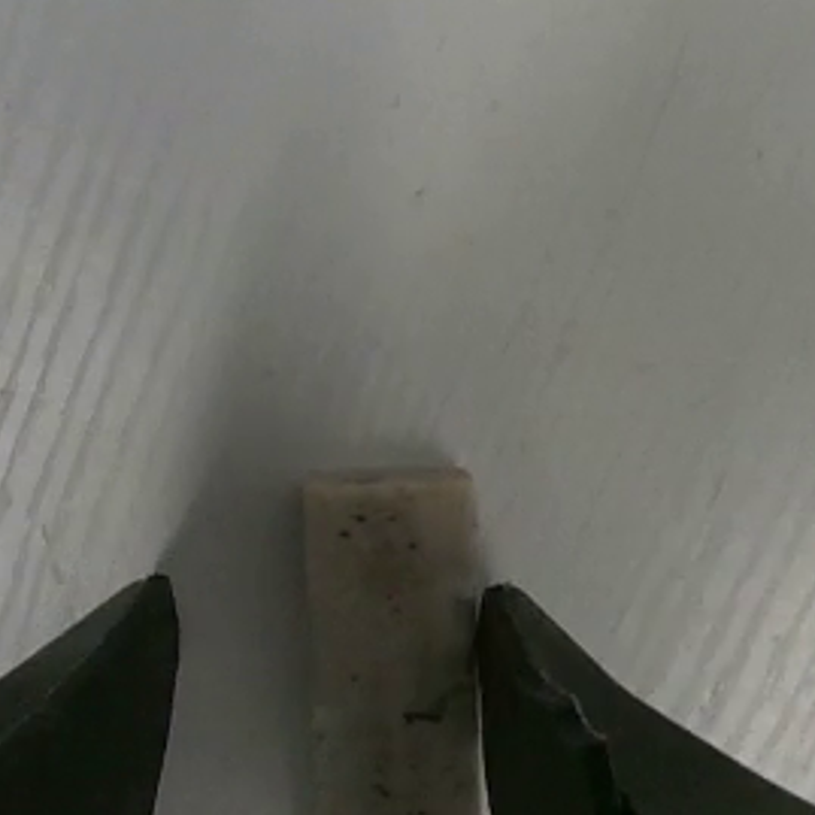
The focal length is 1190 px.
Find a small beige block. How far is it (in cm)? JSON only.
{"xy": [392, 537], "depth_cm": 14.1}
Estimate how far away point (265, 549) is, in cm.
15.0
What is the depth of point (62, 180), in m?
0.142
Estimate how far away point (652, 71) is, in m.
0.143
